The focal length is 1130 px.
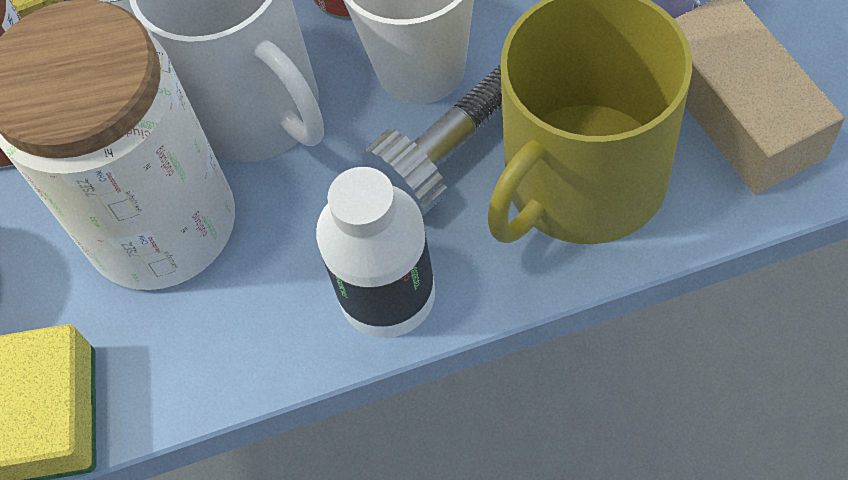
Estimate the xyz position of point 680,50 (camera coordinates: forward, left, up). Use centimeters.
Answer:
(54.2, -12.3, 9.1)

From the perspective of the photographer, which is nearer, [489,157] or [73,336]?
[73,336]

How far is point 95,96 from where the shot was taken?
0.495m

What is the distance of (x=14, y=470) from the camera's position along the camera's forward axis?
1.811ft

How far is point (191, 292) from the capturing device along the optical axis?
61.4 cm

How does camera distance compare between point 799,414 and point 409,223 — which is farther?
point 799,414

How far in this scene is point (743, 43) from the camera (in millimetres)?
609

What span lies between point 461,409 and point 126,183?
943 millimetres

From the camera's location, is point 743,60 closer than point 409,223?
No

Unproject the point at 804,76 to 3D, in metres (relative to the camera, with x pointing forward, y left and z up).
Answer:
(0.596, -0.201, 0.086)

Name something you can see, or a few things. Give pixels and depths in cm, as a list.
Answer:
- box [754, 96]: 59.3 cm
- jar [112, 143]: 50.1 cm

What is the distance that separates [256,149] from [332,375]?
5.56 inches

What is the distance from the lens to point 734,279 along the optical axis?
1.463 m

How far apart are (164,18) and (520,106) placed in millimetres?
213

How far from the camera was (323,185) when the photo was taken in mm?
638

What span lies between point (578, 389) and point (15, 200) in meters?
0.898

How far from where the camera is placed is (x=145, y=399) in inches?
23.15

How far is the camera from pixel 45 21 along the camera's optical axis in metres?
0.517
